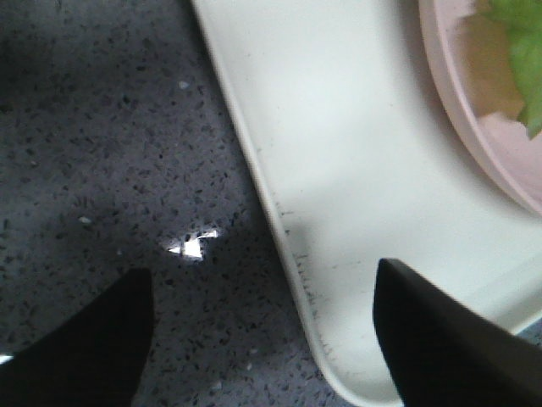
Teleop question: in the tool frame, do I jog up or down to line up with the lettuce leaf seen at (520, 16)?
Up.
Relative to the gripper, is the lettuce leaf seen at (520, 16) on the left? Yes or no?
No.
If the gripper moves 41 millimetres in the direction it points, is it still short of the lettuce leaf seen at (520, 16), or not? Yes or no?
Yes.
